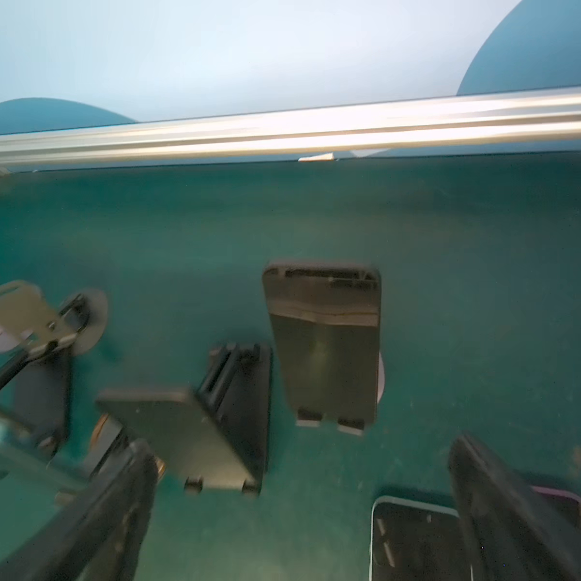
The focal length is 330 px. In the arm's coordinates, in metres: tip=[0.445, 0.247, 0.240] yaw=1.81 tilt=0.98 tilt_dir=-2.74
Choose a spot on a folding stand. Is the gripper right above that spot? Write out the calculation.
Folding stand: at (241, 398)
Going straight down, the gripper lands at: (351, 453)
Gap right in the picture ≈ -0.102 m
Gap up in the picture ≈ 0.045 m
Picture right, in the arm's axes = (cos(yaw), sin(yaw)) = (cos(1.81), sin(1.81)) = (-0.237, 0.972)
Picture up, in the arm's axes = (-sin(yaw), cos(yaw)) = (-0.972, -0.237)
Move = gap right × picture right + gap up × picture up = -0.102 × (-0.237, 0.972) + 0.045 × (-0.972, -0.237) = (-0.020, -0.110) m
Target = tip + move = (0.445, 0.247) + (-0.020, -0.110) = (0.425, 0.137) m
Length of the move = √((-0.020)² + (-0.110)²) = 0.112 m
Lined up (within 0.02 m)? 0.112 ≥ 0.02, so no
